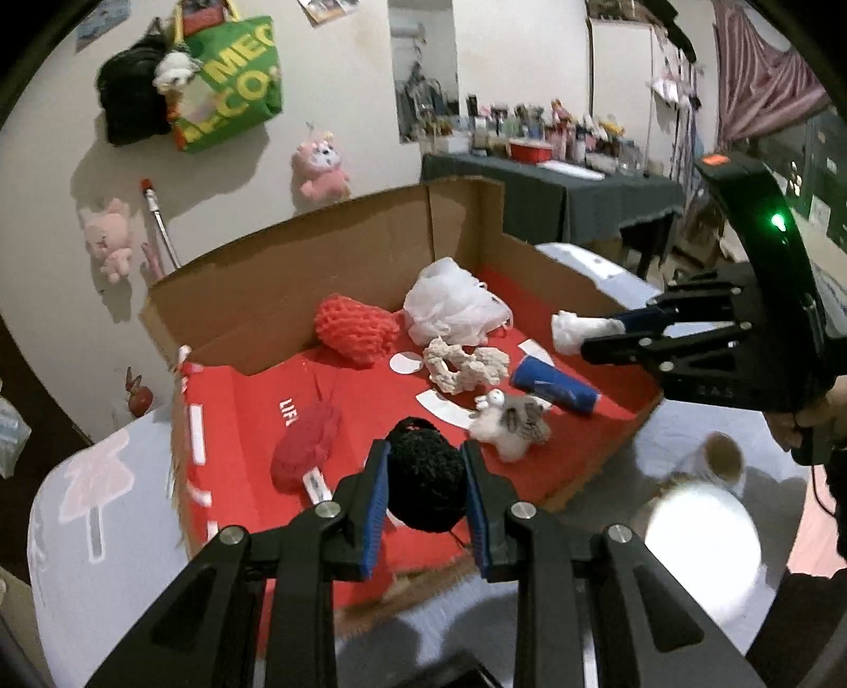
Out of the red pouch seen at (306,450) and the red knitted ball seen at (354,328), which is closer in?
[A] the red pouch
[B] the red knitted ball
A
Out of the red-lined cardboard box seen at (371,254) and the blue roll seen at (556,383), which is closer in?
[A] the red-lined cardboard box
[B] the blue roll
B
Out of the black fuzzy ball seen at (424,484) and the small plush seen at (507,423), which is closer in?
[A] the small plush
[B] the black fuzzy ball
B
